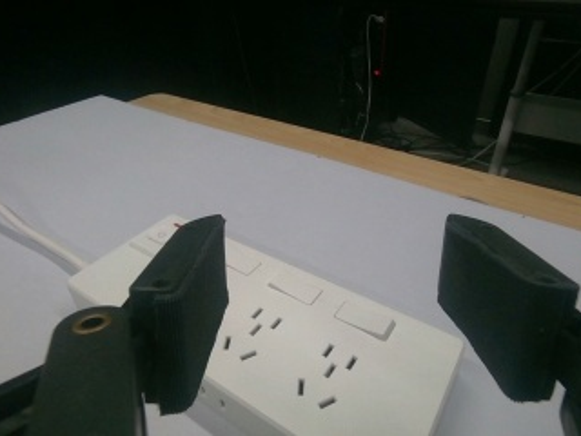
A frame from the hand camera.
From the lens, pixel (449, 120) is about 74 inches away.
The distance from the camera to pixel (389, 124) minus the distance to pixel (534, 311) comes out to 83 inches.
Along the camera's viewing axis, pixel (80, 55) is 36 inches out.
Straight-line distance, pixel (449, 120) to pixel (389, 124): 15 inches.
Out of pixel (6, 91) and pixel (382, 233), the one further from the camera is pixel (6, 91).
The distance between the lens and pixel (354, 113) is 78 inches.
Measured point to point, pixel (6, 91) and pixel (80, 55) are 8 inches apart.
Measured in 3D, the distance from pixel (534, 311) to pixel (382, 233) is 9 inches.
